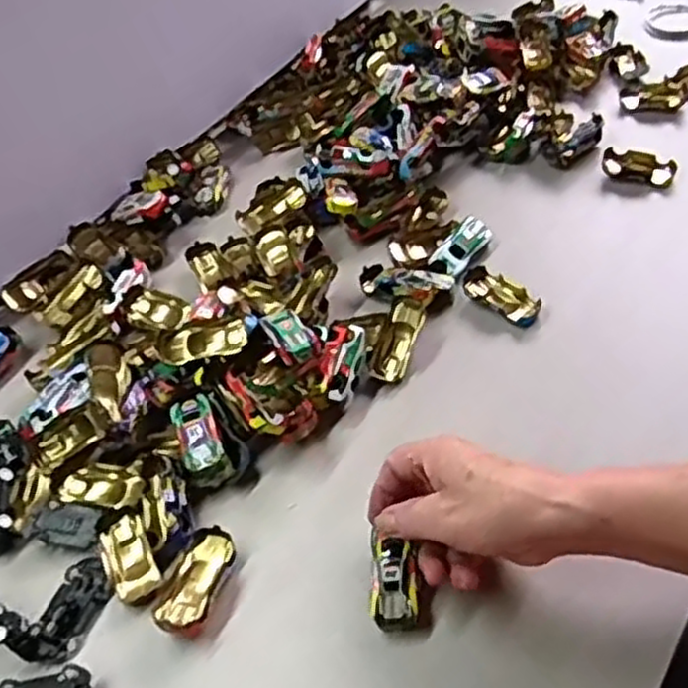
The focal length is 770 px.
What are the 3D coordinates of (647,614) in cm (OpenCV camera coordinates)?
(16.6, 14.8, 39.6)

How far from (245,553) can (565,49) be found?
1.936ft

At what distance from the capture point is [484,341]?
0.57 m

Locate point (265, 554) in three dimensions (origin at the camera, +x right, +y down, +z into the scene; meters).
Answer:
(-0.047, 0.132, 0.485)

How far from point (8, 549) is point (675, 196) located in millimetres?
575

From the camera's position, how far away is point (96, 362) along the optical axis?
0.58 m

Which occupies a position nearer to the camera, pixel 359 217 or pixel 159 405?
pixel 159 405

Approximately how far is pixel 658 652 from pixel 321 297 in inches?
13.50

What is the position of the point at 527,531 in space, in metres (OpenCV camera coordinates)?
(0.094, 0.096, 0.380)

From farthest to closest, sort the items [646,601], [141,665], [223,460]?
[223,460] > [141,665] > [646,601]

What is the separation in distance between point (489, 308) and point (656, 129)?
269mm

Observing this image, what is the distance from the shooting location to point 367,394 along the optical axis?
55.6 centimetres

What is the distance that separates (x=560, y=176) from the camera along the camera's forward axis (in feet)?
2.22

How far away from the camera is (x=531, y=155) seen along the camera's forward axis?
69.9 centimetres

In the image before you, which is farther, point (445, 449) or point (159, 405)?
point (159, 405)

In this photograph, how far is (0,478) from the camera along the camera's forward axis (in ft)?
1.80

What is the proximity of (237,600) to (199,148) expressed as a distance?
46.0 cm

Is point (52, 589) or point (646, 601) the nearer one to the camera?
point (646, 601)

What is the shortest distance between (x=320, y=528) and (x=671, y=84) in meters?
0.55

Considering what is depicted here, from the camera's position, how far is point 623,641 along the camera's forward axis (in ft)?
1.31

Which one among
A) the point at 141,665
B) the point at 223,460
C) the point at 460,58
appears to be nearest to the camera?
the point at 141,665

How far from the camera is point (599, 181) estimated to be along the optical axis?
65.9 centimetres

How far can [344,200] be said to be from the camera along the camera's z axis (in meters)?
0.67
